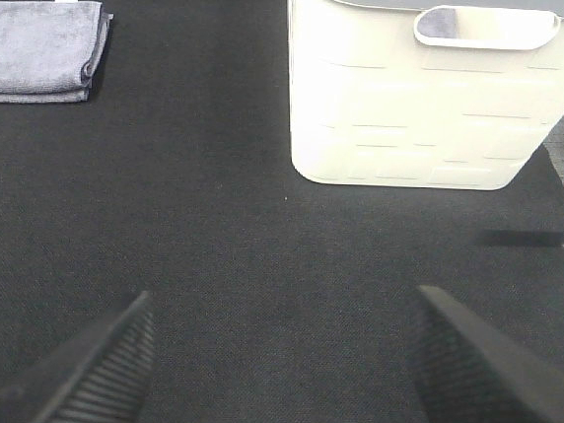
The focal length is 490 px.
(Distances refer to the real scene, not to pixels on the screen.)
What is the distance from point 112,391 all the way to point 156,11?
2.019 feet

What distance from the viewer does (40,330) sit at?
1.187 feet

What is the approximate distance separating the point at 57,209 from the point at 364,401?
0.294 m

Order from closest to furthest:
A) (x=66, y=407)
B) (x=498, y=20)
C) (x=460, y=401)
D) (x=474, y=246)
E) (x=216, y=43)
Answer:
(x=66, y=407)
(x=460, y=401)
(x=474, y=246)
(x=498, y=20)
(x=216, y=43)

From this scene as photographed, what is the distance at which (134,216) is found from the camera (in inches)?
16.86

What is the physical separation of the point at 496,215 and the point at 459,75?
0.161 m

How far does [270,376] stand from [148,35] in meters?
0.434

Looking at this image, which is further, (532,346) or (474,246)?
(474,246)

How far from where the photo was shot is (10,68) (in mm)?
506

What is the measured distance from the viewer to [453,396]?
0.099 meters

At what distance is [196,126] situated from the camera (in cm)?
50.2

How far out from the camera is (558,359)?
375 millimetres

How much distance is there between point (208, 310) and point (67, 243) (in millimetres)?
133

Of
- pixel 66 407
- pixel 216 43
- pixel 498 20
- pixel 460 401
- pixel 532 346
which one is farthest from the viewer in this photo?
pixel 216 43

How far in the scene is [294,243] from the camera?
1.385 ft

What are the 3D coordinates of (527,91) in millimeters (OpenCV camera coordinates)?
(179, -88, 363)

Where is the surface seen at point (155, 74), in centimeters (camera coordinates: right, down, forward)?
(-14.1, -15.3, 54.7)

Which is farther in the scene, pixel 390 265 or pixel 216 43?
pixel 216 43

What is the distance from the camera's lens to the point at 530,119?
0.389 meters

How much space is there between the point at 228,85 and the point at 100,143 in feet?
0.504

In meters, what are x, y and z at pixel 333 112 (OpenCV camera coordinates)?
(0.040, -0.077, 0.383)

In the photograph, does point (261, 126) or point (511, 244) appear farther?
point (261, 126)

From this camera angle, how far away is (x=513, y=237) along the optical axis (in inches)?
17.38
